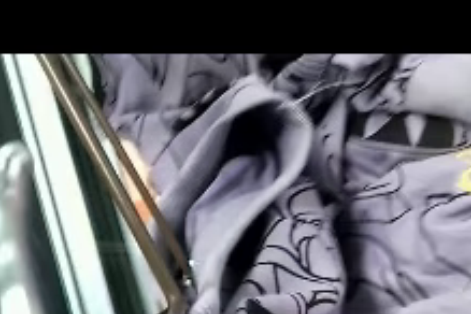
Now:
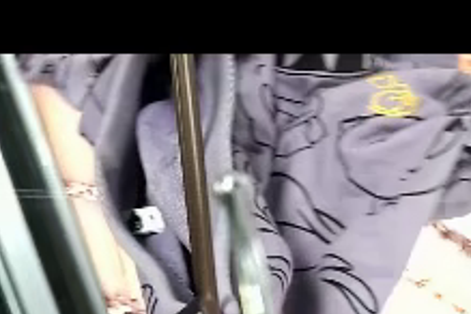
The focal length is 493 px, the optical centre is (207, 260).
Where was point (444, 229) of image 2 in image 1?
out of view
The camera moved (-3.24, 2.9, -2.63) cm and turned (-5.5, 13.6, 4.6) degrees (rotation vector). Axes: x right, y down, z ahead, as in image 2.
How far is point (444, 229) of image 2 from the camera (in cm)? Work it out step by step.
Match in image 1: out of view, so can't triangulate
Estimated depth ≈ 36.9 cm
